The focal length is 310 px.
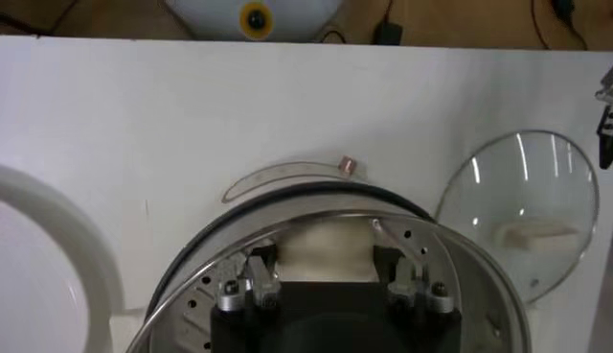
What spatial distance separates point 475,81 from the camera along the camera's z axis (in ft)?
1.37

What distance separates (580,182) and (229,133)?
1.733 ft

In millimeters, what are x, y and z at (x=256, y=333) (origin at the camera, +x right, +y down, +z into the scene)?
(-23, 65, 131)

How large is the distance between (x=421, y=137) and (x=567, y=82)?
0.24m

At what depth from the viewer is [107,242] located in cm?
36.3

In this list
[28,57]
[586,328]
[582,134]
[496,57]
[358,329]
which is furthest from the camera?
[586,328]

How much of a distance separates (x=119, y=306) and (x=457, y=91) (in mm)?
510

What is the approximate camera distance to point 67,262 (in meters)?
0.33

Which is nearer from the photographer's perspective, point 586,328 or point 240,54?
point 240,54

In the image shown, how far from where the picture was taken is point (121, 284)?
14.83 inches

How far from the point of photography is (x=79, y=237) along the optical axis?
35.6 cm

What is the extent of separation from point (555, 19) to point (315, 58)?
1.31 metres

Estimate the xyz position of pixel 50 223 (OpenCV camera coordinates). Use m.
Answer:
(-0.289, 0.050, 0.346)

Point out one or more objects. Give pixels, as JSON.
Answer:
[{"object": "small round cream-white dough bun", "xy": [323, 252]}]

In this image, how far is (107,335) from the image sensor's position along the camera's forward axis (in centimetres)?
38.8

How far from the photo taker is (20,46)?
30.8 cm

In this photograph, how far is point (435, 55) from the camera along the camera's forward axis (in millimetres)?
399

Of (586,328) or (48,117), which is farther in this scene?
(586,328)
